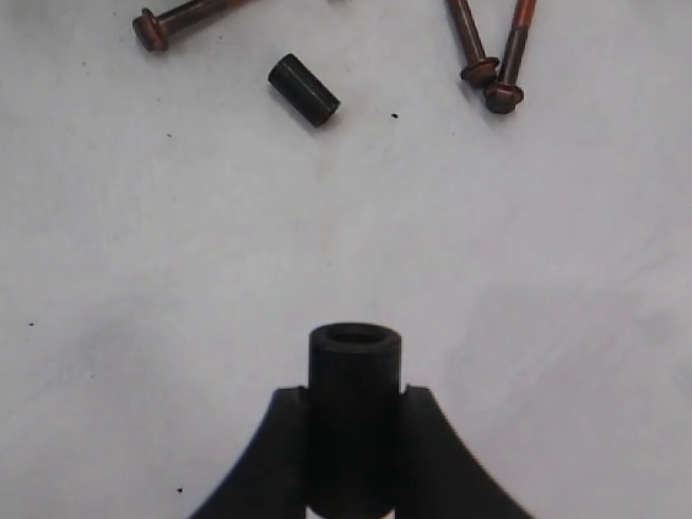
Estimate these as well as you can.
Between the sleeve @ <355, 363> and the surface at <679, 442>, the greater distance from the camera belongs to the surface at <679, 442>.
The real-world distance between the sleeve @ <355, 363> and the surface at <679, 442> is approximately 30 centimeters.
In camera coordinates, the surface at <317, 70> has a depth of 31 centimeters.
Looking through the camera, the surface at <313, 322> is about 31 centimeters away.
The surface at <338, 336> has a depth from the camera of 12 centimeters.
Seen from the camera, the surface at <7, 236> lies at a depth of 29 centimeters.
